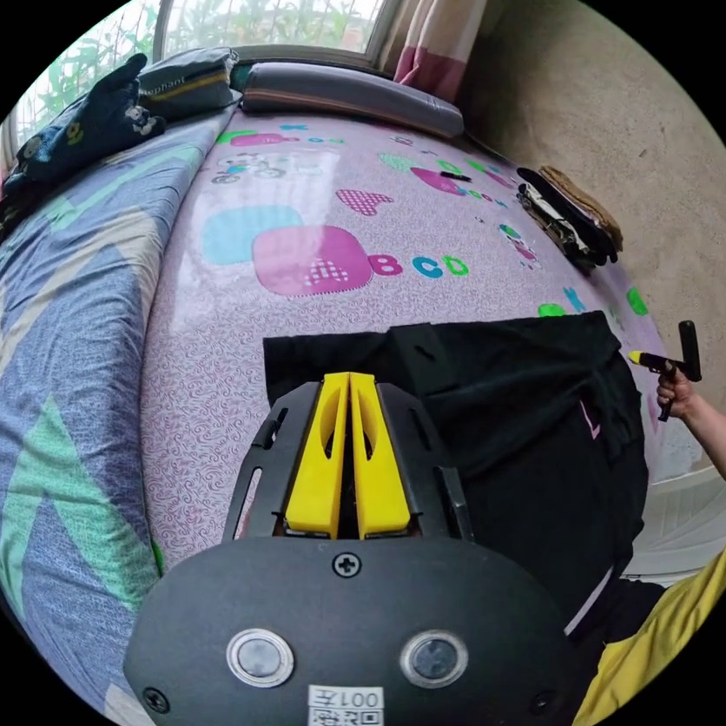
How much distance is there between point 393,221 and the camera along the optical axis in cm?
37.4

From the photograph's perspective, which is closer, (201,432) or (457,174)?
(201,432)

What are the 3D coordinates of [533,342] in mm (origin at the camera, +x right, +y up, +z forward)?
(253, 34, 310)

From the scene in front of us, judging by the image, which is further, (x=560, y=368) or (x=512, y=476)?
(x=560, y=368)

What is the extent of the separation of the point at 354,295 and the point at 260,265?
12.0 cm

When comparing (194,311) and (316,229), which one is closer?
(194,311)

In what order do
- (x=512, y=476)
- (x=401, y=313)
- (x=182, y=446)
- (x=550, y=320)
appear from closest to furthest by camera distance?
(x=182, y=446), (x=512, y=476), (x=401, y=313), (x=550, y=320)

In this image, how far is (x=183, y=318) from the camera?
0.21 m

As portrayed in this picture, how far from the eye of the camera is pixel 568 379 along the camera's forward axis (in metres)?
0.30

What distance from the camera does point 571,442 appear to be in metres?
0.25

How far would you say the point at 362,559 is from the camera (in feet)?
0.14

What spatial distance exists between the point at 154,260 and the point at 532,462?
1.591 ft

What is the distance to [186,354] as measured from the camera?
7.89 inches

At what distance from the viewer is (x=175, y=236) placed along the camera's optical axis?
10.17 inches

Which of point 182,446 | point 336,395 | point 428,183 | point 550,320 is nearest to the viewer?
point 336,395

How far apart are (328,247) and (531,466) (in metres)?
0.37

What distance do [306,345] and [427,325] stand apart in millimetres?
140

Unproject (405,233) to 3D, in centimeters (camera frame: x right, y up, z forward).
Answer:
(7.0, 21.3, 36.6)

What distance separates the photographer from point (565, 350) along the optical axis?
32.8cm

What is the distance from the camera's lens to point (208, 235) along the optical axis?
0.27 metres

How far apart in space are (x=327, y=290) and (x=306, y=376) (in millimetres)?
113

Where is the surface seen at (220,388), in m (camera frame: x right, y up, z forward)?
(-0.129, -0.022, 0.196)

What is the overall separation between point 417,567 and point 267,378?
0.20 m
